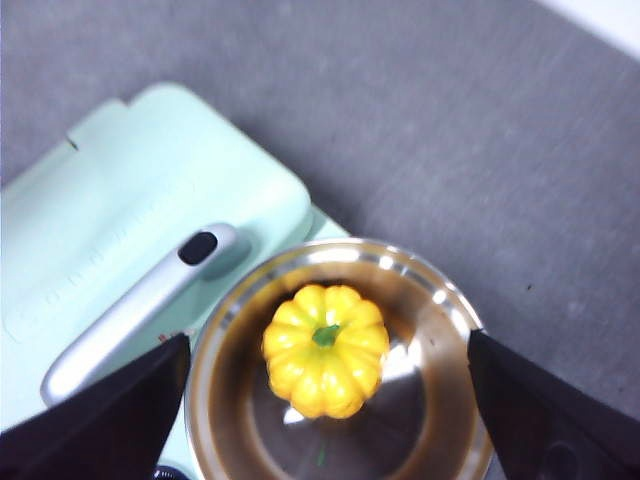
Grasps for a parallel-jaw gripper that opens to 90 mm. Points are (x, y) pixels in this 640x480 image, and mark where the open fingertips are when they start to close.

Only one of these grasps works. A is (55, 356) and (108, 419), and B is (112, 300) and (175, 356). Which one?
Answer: B

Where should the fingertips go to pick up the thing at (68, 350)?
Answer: [[129, 279], [193, 341]]

